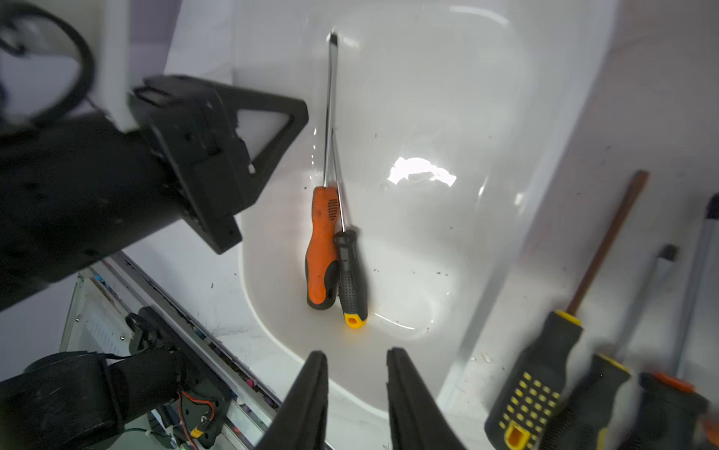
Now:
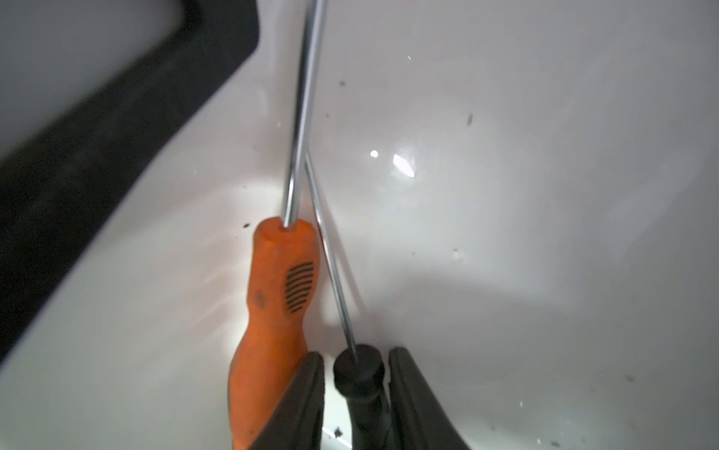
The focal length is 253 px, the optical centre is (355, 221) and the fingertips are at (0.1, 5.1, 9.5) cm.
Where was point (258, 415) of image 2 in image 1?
[322, 267]
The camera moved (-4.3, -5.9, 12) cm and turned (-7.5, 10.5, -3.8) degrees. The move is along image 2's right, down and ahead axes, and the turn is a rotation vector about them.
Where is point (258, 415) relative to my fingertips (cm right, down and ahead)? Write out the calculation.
Match in image 1: (322, 267)
Lens distortion: small
Corrected for the turn = (322, 267) rotated by (7.5, -10.5, 3.8) degrees = (272, 231)
Parallax in y = 231 - 415 = -184 px
Pixels from centre = 231 - 221 = 10 px
Depth = (focal length * move down - pixels from centre * move ahead) / parallax = (253 * (-5.9) - 10 * 12) / (-184) = (-1492.7 - 120) / (-184) = -1612.7 / (-184) = 8.8 cm
Right of the camera: about -3.4 cm
Down from the camera: about 6.3 cm
From the fingertips = (right, down, depth) - fingertips = (-3.4, 6.3, 8.8) - (0.1, 5.1, 9.5) = (-3.5, 1.2, -0.7) cm
Between the fingers? maybe
